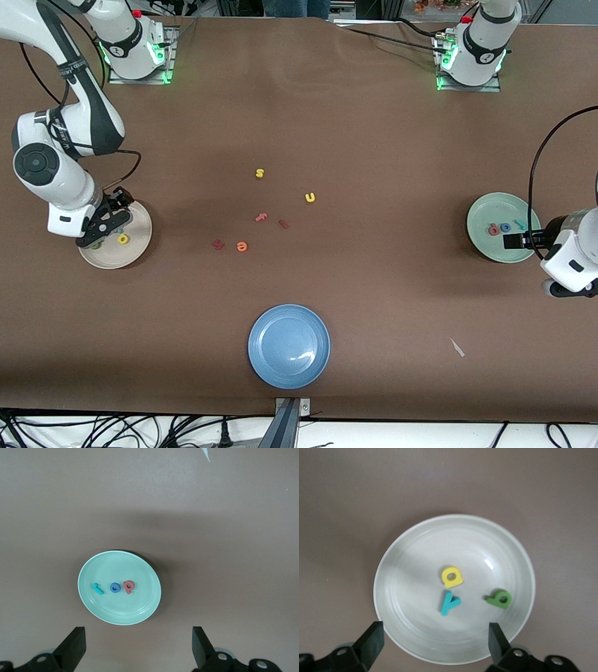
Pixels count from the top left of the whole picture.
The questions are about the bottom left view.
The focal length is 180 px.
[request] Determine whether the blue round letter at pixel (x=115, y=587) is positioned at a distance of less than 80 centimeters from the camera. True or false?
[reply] true
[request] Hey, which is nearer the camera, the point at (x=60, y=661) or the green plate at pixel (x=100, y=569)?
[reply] point at (x=60, y=661)
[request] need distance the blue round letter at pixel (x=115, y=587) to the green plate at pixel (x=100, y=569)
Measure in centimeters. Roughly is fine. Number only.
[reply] 6
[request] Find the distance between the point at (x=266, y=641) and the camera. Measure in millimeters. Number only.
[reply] 474
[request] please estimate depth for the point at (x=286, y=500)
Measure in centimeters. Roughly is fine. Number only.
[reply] 35
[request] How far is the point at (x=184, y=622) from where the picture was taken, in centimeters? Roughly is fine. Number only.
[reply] 47
